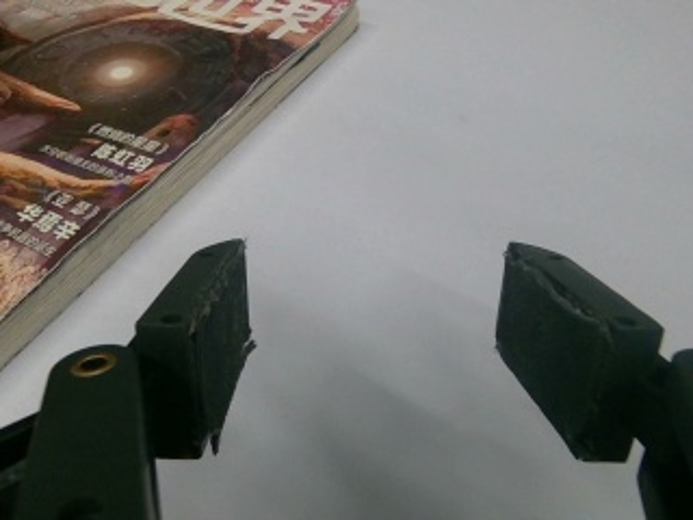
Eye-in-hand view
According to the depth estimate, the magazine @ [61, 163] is 16.0 cm from the camera.
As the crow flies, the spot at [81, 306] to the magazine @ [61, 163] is 5.6 cm.
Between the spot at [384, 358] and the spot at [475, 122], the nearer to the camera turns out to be the spot at [384, 358].
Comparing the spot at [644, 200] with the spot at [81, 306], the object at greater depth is the spot at [644, 200].
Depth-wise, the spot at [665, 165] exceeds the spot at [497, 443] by 6.9 cm.
